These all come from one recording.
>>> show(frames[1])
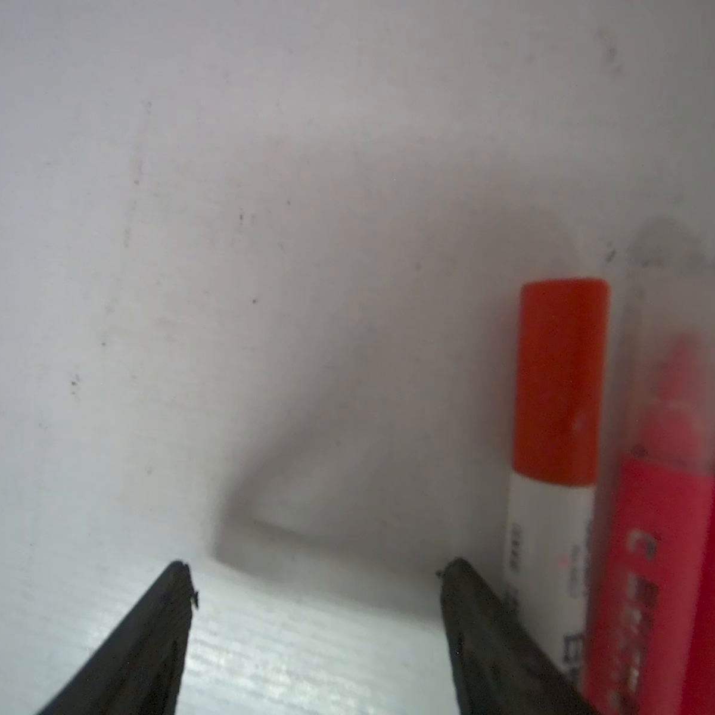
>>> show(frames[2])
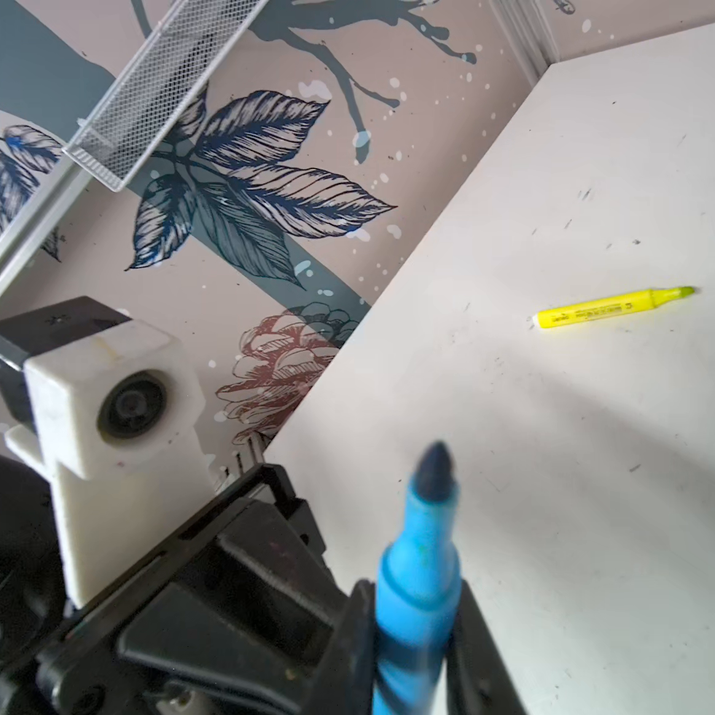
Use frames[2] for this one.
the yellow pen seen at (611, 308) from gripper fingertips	31 centimetres
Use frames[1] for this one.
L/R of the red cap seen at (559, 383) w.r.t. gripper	right
